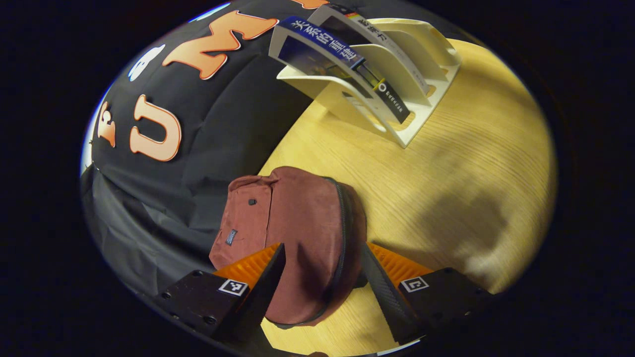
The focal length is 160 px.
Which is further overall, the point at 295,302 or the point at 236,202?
the point at 236,202

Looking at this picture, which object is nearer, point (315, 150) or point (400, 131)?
point (400, 131)

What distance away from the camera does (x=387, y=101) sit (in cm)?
17.3

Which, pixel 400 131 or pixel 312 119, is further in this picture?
pixel 312 119

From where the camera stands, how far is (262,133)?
56.4 cm

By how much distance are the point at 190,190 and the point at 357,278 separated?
0.791 m

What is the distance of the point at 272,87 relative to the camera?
449mm

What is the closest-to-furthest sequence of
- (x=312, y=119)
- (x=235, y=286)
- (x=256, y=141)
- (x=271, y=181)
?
(x=235, y=286) → (x=271, y=181) → (x=312, y=119) → (x=256, y=141)

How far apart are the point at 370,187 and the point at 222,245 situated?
395 millimetres

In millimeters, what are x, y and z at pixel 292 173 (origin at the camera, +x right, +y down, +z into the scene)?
(-40, -19, 263)

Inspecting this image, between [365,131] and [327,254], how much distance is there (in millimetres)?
230

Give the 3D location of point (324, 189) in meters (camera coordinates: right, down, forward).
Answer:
(0.010, 0.008, 0.197)

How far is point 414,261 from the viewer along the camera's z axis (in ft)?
0.401

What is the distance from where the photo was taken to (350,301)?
14.5 centimetres

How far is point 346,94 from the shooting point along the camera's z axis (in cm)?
14.3

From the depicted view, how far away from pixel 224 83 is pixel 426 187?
0.608 m

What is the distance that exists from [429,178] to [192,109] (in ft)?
2.191

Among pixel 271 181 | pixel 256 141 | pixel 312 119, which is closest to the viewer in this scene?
pixel 271 181

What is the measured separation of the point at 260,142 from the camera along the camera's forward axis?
58.7cm

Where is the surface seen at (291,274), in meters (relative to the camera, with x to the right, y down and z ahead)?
(-0.030, 0.128, 0.165)

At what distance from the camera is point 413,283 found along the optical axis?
5.9 centimetres

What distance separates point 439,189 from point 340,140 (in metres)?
0.215

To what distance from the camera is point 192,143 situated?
0.464 meters
